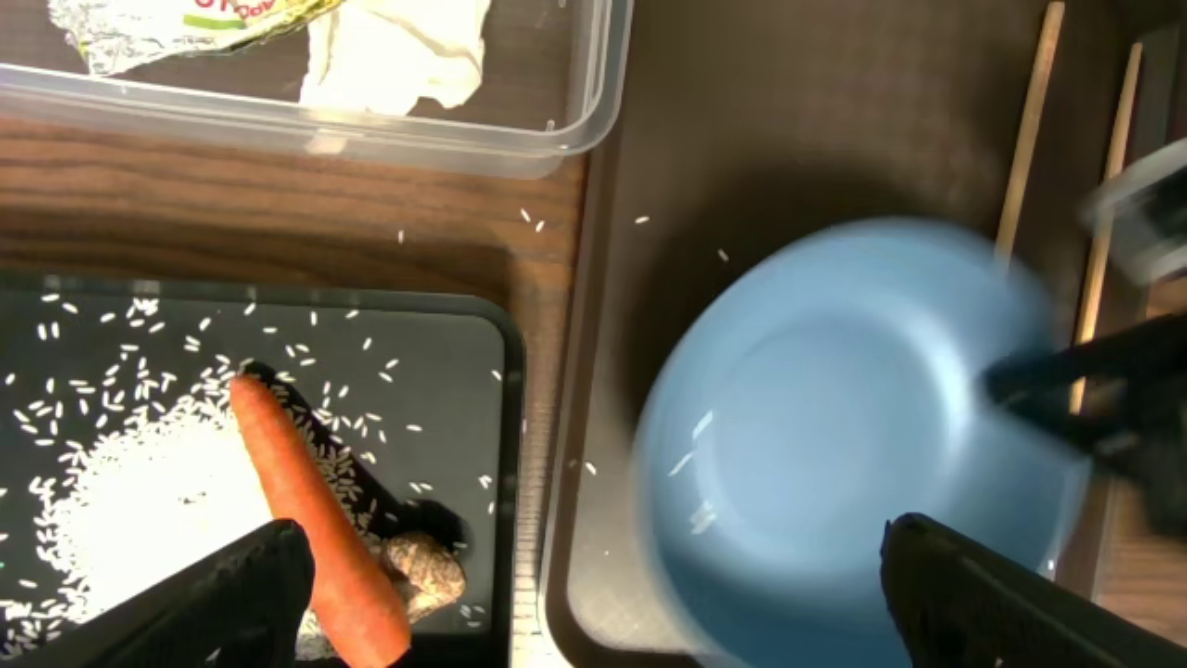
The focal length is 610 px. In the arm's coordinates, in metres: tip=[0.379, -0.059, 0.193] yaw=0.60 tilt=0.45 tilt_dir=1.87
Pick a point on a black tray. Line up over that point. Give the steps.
Black tray: at (451, 334)
Spot straight below the gripper: (536, 392)
Gap right in the picture ≈ -0.040 m
Gap up in the picture ≈ 0.028 m
Picture right, in the arm's axes = (cos(yaw), sin(yaw)) = (cos(0.60), sin(0.60)) = (0.825, 0.565)
Picture up, in the arm's axes = (-sin(yaw), cos(yaw)) = (-0.565, 0.825)
Move = gap right × picture right + gap up × picture up = -0.040 × (0.825, 0.565) + 0.028 × (-0.565, 0.825) = (-0.049, 0.001) m
New position = tip + move = (0.379, -0.059) + (-0.049, 0.001) = (0.330, -0.058) m
Length of the move = √((-0.049)² + 0.001²) = 0.049 m
Lined up to begin with (within 0.02 m)? 0.049 ≥ 0.02, so no
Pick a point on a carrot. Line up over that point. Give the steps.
Carrot: at (357, 600)
Spot straight below the gripper: (536, 392)
Gap right in the picture ≈ -0.074 m
Gap up in the picture ≈ -0.079 m
Picture right, in the arm's axes = (cos(yaw), sin(yaw)) = (cos(0.60), sin(0.60)) = (0.825, 0.565)
Picture up, in the arm's axes = (-sin(yaw), cos(yaw)) = (-0.565, 0.825)
Move = gap right × picture right + gap up × picture up = -0.074 × (0.825, 0.565) + (-0.079) × (-0.565, 0.825) = (-0.016, -0.107) m
New position = tip + move = (0.379, -0.059) + (-0.016, -0.107) = (0.363, -0.166) m
Length of the move = √((-0.016)² + (-0.107)²) = 0.108 m
Lined up to begin with (within 0.02 m)? 0.108 ≥ 0.02, so no
